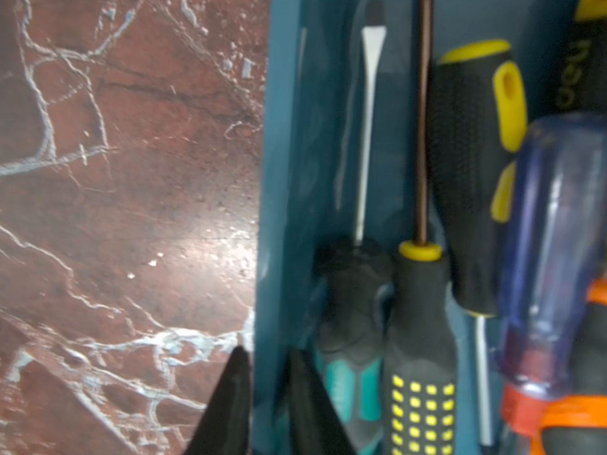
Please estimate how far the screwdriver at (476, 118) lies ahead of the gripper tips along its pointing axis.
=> Approx. 2.6cm
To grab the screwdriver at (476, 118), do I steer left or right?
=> Right
